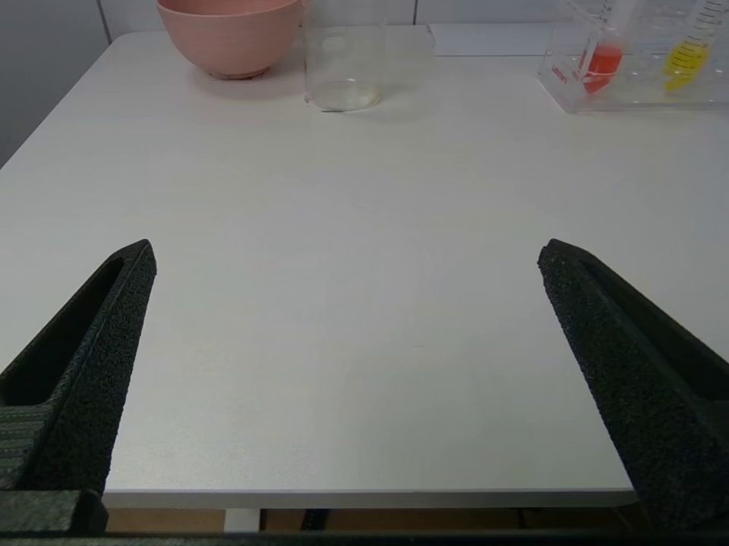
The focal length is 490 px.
Q: what is distance between pixel (124, 126) and pixel (119, 236)
(in centimeters)
A: 15.6
Q: Determine whether pixel (545, 143) is located at a distance greater than 73cm from the camera. Write 1 for yes and 0 for no.
A: 0
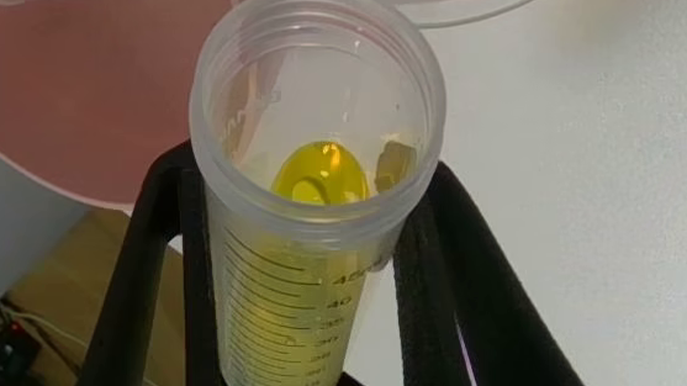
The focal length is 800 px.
Q: what is distance between pixel (99, 199) and pixel (72, 244)
(in centimeters)
A: 183.5
Q: Determine whether the yellow tube @ (304, 226) is located at a distance greater than 25cm from the camera. Write 1 for yes and 0 for no.
A: 0
